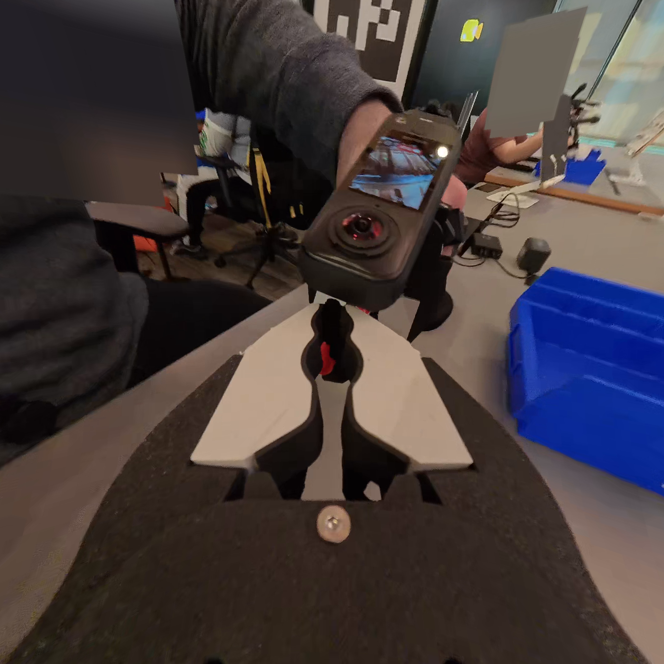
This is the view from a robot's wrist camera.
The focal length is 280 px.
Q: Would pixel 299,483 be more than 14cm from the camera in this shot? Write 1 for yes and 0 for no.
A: 1
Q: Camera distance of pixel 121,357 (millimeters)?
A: About 315mm from the camera.
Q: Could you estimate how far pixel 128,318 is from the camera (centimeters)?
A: 34.8cm or so.
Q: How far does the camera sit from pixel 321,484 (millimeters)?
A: Close to 231mm.
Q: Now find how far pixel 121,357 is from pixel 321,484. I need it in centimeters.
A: Best guess: 26.3cm.
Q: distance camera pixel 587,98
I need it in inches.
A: That's 128.2in.
